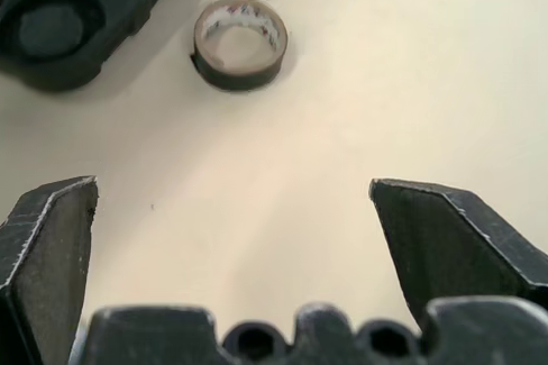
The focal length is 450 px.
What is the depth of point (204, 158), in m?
0.23
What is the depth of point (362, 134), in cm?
23.3
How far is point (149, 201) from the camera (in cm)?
21.8
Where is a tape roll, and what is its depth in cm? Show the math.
Location: (239, 43)
Edges: (193, 43), (288, 43)
Size in the image = 288 - 193 = 95 px
Physical size ≈ 5.0 cm
Distance from the camera = focal length · physical size / size in the image = 450 · 5.0 / 95 = 23.7 cm
